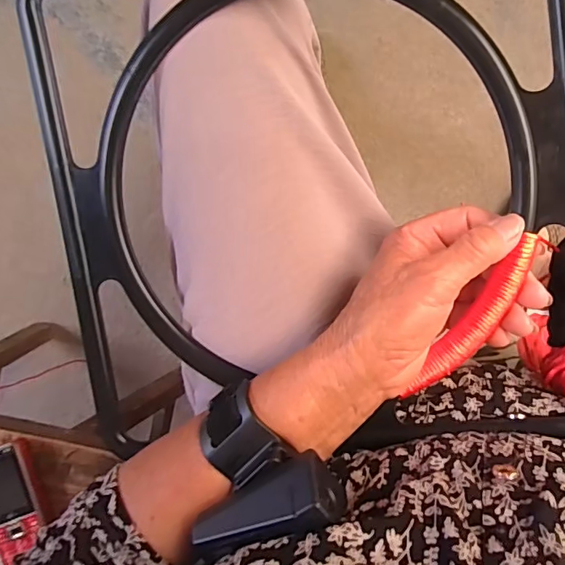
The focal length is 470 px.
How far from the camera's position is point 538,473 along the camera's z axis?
22.9 cm

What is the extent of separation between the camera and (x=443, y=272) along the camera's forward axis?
0.235 meters

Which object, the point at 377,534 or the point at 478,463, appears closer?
the point at 377,534

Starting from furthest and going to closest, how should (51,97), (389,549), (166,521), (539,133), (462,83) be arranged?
(462,83), (51,97), (166,521), (539,133), (389,549)

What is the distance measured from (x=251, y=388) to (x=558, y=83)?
23.6cm

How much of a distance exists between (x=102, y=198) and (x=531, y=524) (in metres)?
0.304

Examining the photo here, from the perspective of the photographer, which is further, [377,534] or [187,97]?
[187,97]

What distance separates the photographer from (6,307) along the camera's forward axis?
1.039 m

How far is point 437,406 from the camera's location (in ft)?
0.948

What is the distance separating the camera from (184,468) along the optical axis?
280mm

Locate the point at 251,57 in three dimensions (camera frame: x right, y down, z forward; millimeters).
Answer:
(-17, -138, 282)

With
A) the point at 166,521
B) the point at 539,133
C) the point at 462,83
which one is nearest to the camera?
the point at 539,133

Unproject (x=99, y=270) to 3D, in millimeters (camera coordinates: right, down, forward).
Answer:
(-117, -11, 341)

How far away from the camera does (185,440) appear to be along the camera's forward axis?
0.941 ft

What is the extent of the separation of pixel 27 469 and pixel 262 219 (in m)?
0.436

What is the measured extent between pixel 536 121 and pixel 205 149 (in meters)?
0.196

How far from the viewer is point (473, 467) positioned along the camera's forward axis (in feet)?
0.782

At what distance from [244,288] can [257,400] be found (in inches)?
2.72

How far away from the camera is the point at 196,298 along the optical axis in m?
0.324

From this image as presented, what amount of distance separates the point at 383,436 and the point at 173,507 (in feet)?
0.399

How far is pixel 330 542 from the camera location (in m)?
0.207

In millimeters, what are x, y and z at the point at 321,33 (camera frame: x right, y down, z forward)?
(72, -447, 803)
